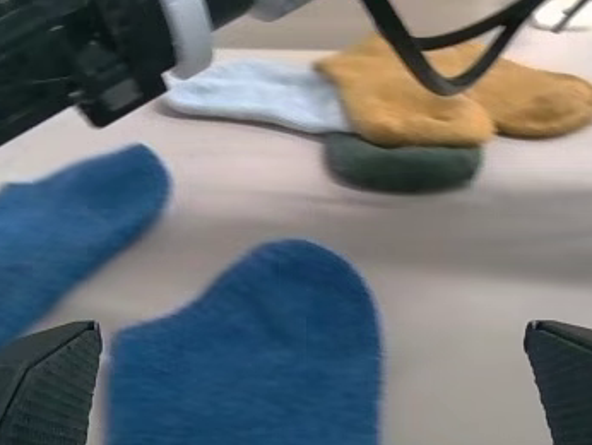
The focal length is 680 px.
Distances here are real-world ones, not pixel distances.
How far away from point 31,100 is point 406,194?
0.17 meters

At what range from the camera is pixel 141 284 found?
25.7 cm

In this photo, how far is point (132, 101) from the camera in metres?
0.21

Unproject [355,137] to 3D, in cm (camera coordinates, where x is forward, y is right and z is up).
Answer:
(33.8, 2.8, 4.1)

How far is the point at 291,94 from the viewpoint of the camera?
38.8 centimetres

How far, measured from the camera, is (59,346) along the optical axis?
0.278 ft

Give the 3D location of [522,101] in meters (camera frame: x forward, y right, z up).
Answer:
(0.359, 0.115, 0.061)

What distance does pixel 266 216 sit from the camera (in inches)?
11.57

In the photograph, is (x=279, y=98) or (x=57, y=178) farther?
(x=279, y=98)

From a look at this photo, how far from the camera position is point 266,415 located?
0.610 ft

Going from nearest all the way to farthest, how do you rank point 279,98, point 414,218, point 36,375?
point 36,375 → point 414,218 → point 279,98

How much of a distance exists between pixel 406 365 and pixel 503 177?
13.2cm

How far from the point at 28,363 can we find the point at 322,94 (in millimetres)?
319

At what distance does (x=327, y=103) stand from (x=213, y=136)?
0.06 metres

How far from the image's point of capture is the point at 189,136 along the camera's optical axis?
36.6 cm

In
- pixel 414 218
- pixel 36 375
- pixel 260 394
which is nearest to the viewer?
pixel 36 375

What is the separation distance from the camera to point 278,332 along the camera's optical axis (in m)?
0.21

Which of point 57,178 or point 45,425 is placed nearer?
point 45,425

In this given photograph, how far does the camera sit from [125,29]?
192 mm

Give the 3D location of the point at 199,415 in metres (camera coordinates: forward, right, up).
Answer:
(0.186, -0.027, -0.055)

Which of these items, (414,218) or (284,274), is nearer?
(284,274)

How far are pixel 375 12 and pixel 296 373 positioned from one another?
112 mm

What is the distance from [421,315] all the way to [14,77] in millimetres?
149
